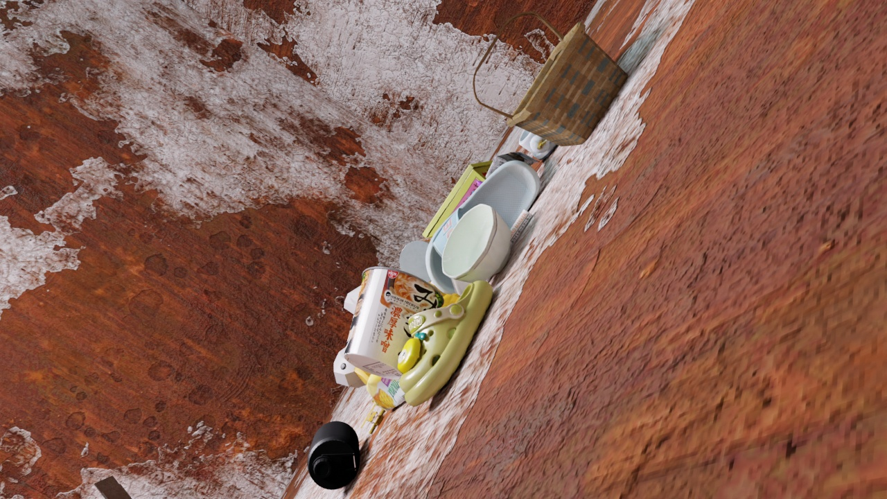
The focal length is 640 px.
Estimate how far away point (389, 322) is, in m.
0.823
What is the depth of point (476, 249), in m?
0.876
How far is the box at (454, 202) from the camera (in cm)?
150.6
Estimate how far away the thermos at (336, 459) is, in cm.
108.4
